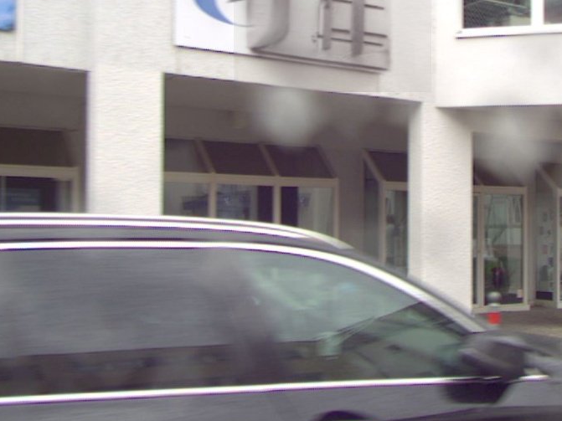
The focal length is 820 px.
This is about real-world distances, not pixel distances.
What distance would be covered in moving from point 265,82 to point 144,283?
24.1 ft

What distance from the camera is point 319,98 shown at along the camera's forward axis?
35.5 ft

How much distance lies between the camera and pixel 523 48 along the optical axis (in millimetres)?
9835

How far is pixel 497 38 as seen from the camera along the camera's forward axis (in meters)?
9.94

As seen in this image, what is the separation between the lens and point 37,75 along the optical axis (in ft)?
30.9

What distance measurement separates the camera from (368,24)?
963 cm

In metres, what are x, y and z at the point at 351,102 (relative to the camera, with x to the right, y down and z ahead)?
(0.96, -1.41, 11.16)

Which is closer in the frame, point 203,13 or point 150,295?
point 150,295

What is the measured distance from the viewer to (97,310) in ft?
11.1

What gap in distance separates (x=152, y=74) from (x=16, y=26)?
1.35 metres

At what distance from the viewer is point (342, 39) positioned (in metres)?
9.41

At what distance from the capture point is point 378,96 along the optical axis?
10.6 meters

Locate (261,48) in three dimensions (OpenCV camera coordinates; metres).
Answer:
(-0.21, -1.70, 9.01)

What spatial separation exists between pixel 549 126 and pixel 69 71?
632 centimetres

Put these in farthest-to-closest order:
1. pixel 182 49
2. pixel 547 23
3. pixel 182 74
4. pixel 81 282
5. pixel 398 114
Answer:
pixel 398 114 > pixel 547 23 > pixel 182 74 > pixel 182 49 > pixel 81 282

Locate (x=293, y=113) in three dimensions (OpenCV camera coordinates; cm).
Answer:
(20, -138, 1220)

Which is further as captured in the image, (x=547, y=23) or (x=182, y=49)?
(x=547, y=23)

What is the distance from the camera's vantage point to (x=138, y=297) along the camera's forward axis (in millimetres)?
2437

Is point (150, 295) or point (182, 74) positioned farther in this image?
point (182, 74)

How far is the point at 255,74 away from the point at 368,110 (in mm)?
3245

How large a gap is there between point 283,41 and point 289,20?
241mm

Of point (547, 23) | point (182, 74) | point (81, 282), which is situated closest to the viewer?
point (81, 282)

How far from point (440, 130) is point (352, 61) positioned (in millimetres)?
1520
